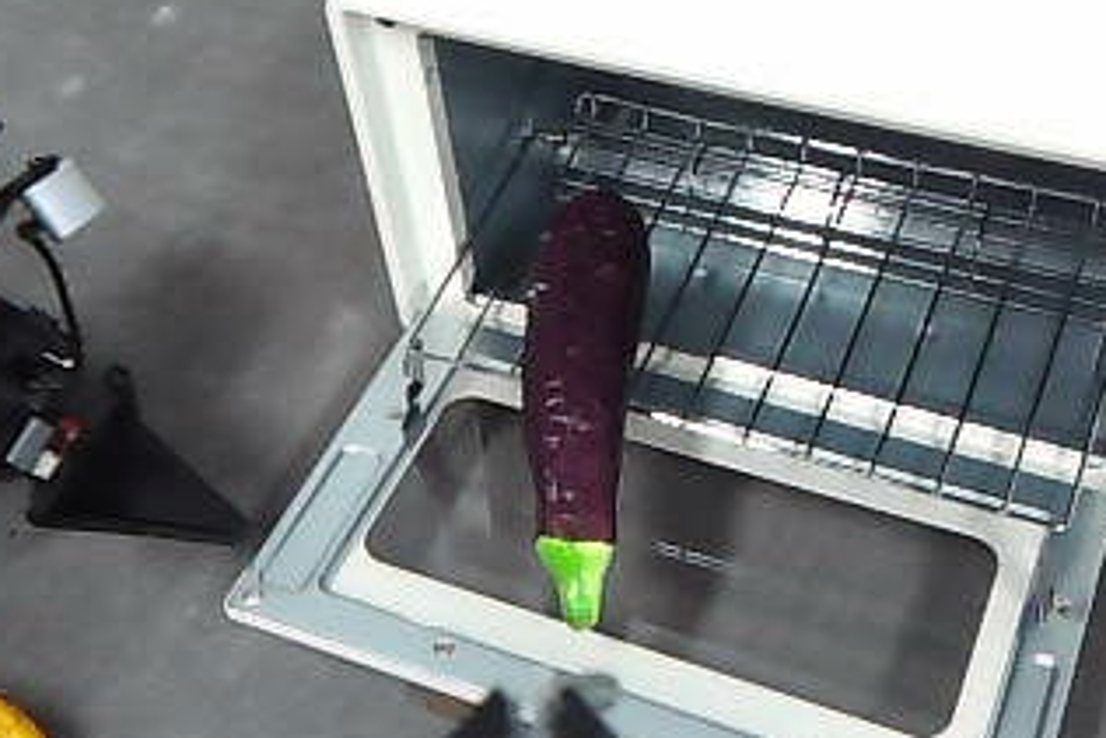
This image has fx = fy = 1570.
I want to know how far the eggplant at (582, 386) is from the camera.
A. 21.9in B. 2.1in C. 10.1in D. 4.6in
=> A
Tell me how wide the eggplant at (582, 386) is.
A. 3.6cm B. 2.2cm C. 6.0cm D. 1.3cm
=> A
